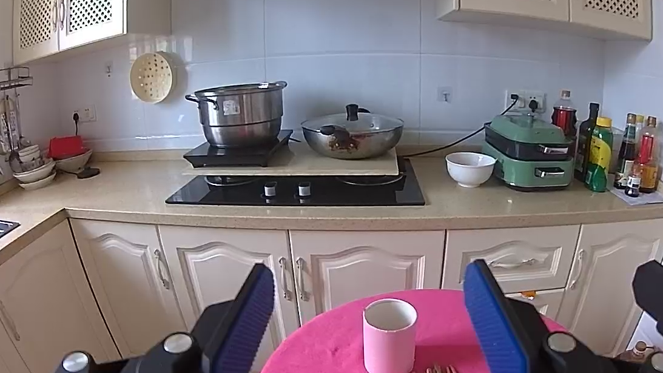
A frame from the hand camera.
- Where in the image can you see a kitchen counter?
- (x=133, y=186)
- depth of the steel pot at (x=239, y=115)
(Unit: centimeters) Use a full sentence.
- Judging by eye, the steel pot at (x=239, y=115) is 103.0 cm from the camera.
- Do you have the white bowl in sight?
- Yes.
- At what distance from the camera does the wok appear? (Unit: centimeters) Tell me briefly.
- The camera depth at the wok is 100.4 cm.
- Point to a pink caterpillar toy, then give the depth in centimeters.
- This image doesn't seem to have a pink caterpillar toy in it.
